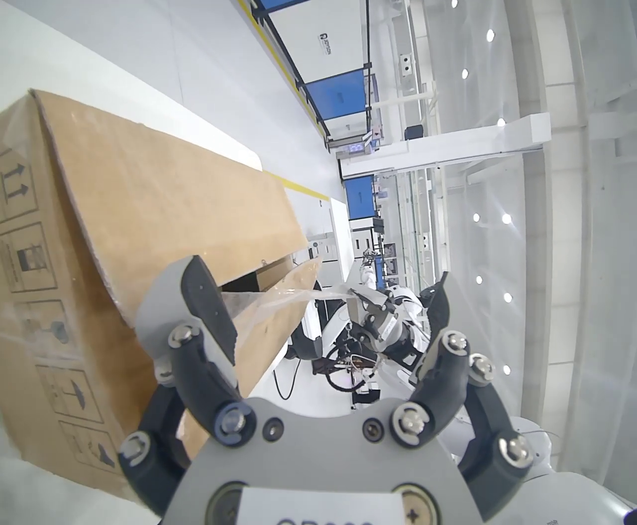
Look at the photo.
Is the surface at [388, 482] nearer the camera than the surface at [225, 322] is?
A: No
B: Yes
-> B
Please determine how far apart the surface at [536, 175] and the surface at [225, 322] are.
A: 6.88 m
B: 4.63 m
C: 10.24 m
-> A
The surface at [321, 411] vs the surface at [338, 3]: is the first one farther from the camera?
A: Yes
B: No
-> A
